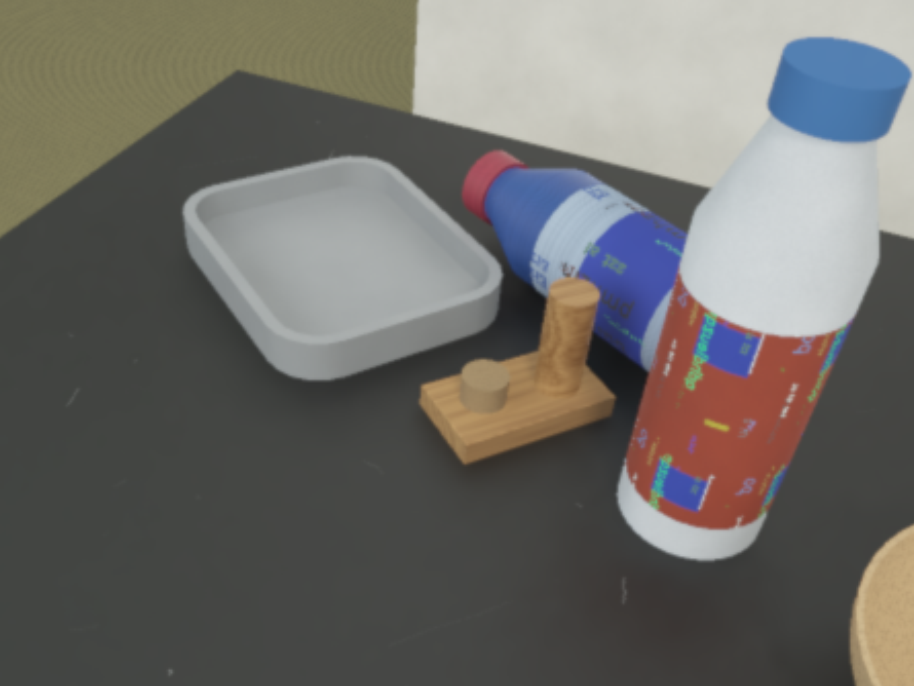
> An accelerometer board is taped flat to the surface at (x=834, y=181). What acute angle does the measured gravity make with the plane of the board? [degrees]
21°
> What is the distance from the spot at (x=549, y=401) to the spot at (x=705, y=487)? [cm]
7.8 centimeters
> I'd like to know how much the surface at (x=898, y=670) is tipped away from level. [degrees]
44°
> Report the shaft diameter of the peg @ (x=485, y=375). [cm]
1.7 centimeters
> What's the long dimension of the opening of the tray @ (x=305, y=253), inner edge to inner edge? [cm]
11.5 centimeters
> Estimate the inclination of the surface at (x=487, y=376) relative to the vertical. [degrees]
90°
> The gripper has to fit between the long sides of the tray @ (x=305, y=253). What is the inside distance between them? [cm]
9.4 centimeters
